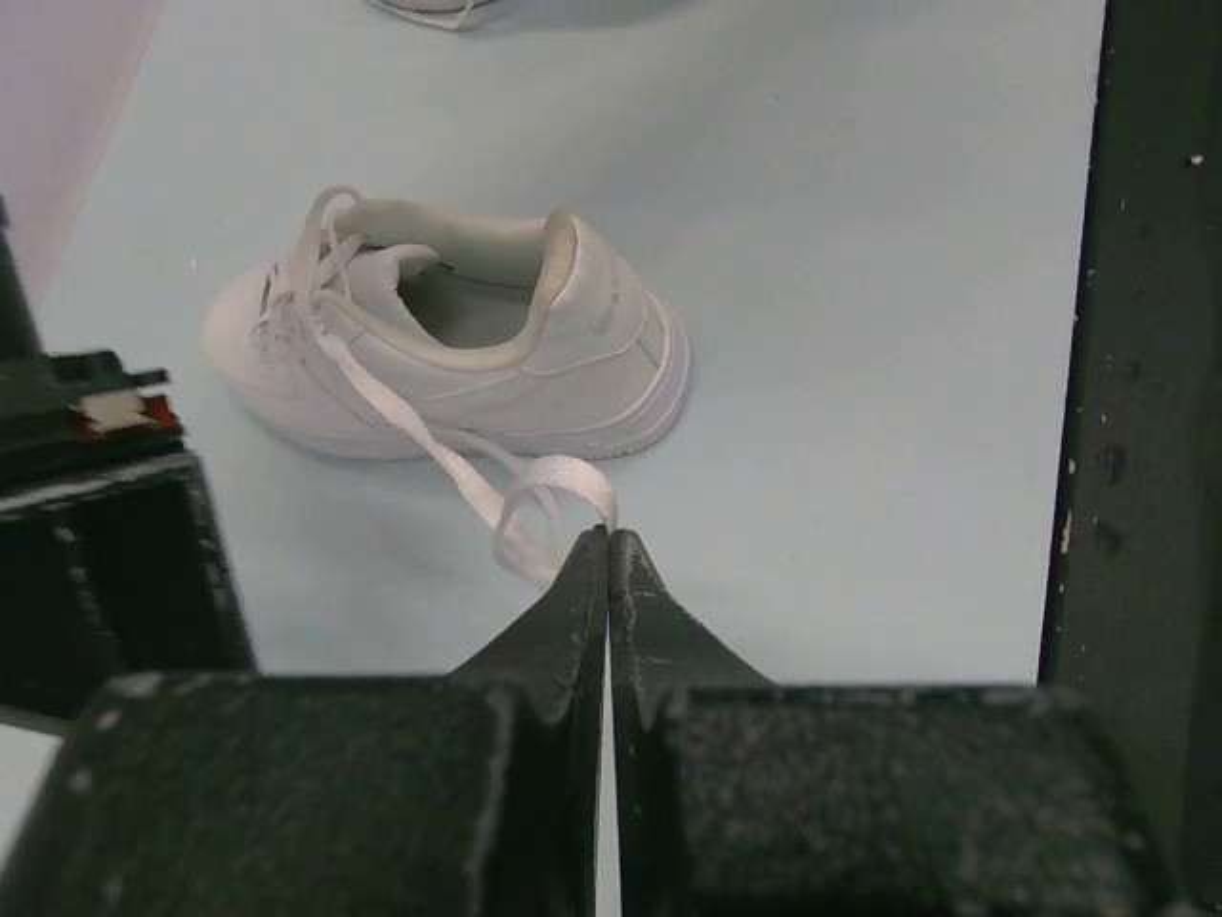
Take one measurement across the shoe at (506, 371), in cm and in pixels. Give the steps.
Actual size ~ 17.2 cm
Endpoints: (294, 246), (638, 449)
Size in pixels = sqrt((638 - 294)**2 + (449 - 246)**2) = 399 px
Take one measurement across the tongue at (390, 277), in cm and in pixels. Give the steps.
Actual size ~ 2.9 cm
Endpoints: (382, 320), (396, 247)
Size in pixels = sqrt((396 - 382)**2 + (320 - 247)**2) = 74 px
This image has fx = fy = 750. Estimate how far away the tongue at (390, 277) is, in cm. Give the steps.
Distance from the camera = focal length * actual size / size in pixels = 750 * 2.9 / 74 = 29.4 cm
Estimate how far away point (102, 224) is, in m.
0.565
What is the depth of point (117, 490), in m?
0.150
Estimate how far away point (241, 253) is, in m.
0.489
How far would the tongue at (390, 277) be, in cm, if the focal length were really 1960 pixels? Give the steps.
Distance from the camera = focal length * actual size / size in pixels = 1960 * 2.9 / 74 = 76.8 cm
